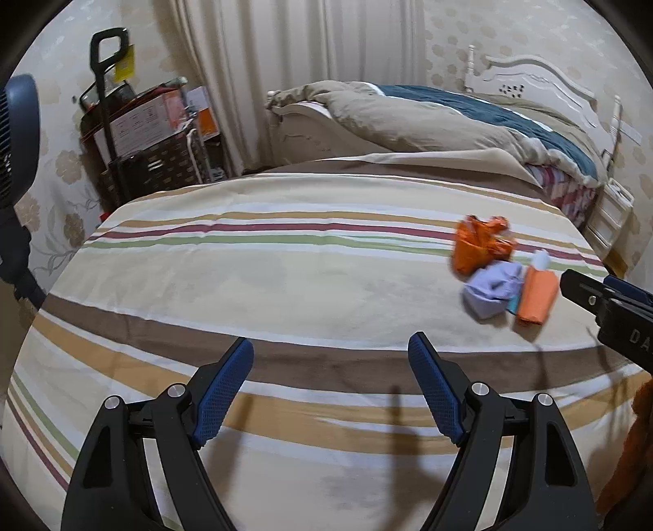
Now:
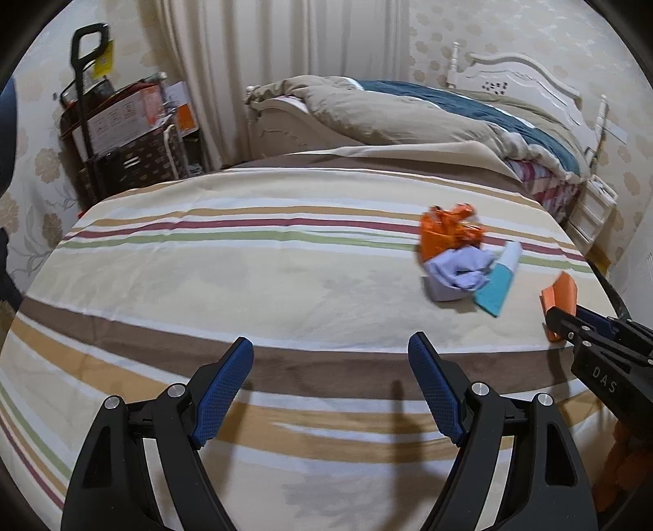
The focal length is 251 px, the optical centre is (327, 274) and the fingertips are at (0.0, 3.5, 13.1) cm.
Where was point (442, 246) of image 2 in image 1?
[474, 257]
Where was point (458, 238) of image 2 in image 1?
[490, 252]
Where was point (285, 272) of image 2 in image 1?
[325, 274]
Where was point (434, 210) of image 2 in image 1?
[471, 219]
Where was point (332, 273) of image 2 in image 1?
[370, 276]
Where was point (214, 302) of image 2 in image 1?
[253, 303]
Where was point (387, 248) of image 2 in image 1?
[420, 254]
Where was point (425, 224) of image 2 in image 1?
[460, 232]
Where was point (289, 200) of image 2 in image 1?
[324, 205]
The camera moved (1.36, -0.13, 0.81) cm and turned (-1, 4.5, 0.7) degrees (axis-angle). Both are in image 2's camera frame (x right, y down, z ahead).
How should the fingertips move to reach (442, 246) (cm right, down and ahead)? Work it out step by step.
In image 1: (474, 257)
Lens distortion: too large to triangulate
Depth by eye ≈ 17.0 cm
Right of the camera ≈ 8.4 cm
Down from the camera ≈ -2.1 cm
From the fingertips = (right, down, depth) - fingertips = (8.4, -2.1, 17.0) - (0.0, 3.5, 13.1) = (8.4, -5.6, 3.9) cm
Would the fingertips close on that exact spot? no
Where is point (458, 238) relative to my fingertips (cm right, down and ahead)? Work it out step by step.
In image 1: (490, 252)
Lens distortion: too large to triangulate
Depth by eye ≈ 16.5 cm
Right of the camera ≈ 9.6 cm
Down from the camera ≈ -2.6 cm
From the fingertips = (right, down, depth) - fingertips = (9.6, -2.6, 16.5) - (0.0, 3.5, 13.1) = (9.6, -6.1, 3.4) cm
Would the fingertips close on that exact spot? no
